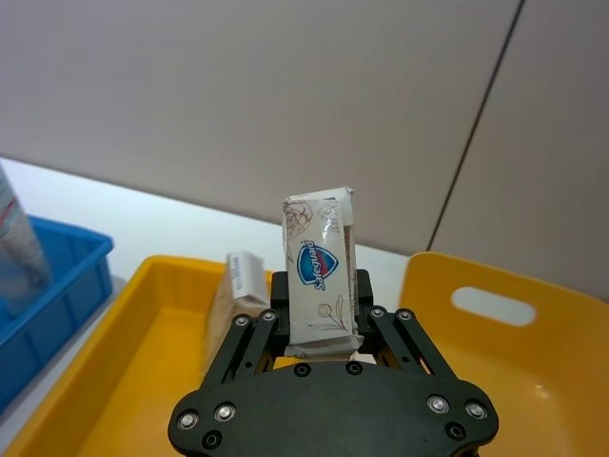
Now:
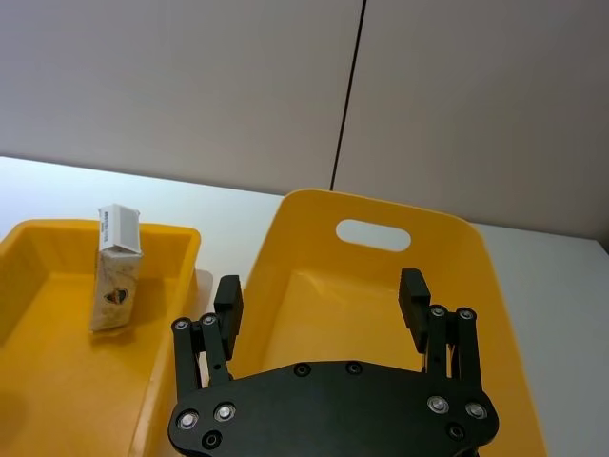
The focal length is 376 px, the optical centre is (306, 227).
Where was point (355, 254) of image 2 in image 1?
[468, 323]
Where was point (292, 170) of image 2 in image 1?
[392, 225]
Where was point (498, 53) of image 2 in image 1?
out of view
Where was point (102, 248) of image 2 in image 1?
[236, 296]
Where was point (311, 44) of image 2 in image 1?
[435, 106]
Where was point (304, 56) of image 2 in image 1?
[425, 117]
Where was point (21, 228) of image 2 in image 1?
[150, 261]
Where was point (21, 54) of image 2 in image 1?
[158, 100]
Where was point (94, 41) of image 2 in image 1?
[225, 91]
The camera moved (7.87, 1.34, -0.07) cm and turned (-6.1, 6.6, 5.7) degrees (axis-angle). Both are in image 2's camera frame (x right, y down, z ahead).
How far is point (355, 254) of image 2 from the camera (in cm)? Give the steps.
Match in image 1: (468, 323)
Lens distortion: small
With the camera's turn undone = (468, 323) rotated by (6.1, -6.6, -5.7) degrees = (423, 265)
Disparity in x = 423 − 355 = 68 px
Pixels from centre = 423 − 306 = 117 px
Depth = (focal length × move right − pixels from centre × move ahead) ÷ disparity = (376 × 7.87 − 117 × (-0.07)) ÷ 68 = (2959.12 − (-8.19)) ÷ 68 = 2967.31 ÷ 68 = 43.6 cm
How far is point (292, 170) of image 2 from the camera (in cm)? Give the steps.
Match in image 1: (392, 225)
Lens distortion: small
With the camera's turn undone = (392, 225) rotated by (6.1, -6.6, -5.7) degrees = (345, 179)
Disparity in x = 345 − 292 = 53 px
Pixels from centre = 345 − 306 = 39 px
Depth = (focal length × move right − pixels from centre × move ahead) ÷ disparity = (376 × 7.87 − 39 × (-0.07)) ÷ 53 = (2959.12 − (-2.73)) ÷ 53 = 2961.85 ÷ 53 = 55.9 cm
